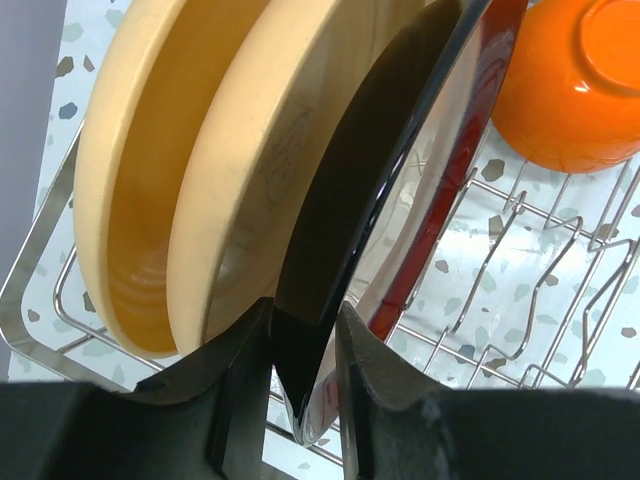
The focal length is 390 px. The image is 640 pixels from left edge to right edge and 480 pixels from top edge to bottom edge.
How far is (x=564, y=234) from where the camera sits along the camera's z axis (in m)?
0.279

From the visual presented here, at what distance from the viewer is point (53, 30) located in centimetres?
30.2

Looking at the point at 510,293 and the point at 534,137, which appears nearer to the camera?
the point at 534,137

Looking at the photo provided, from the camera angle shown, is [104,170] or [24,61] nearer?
[104,170]

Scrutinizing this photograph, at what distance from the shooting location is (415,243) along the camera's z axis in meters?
0.244

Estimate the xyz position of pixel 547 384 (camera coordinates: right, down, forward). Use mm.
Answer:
(158, 101, 277)

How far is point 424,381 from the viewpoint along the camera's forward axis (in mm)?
76

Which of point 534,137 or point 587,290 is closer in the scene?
point 534,137

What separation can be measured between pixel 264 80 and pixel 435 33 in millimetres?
45

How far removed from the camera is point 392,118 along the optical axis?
3.63 inches

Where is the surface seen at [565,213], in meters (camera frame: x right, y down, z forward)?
(0.173, -0.021, 0.279)

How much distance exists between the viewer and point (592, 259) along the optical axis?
0.277 m

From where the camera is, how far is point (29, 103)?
0.298 metres

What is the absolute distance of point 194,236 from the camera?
88mm

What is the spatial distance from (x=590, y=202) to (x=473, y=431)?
0.308m

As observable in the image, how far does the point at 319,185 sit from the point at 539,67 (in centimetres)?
18.7

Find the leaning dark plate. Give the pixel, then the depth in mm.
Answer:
(380, 180), 92 mm

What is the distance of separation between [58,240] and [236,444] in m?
0.292
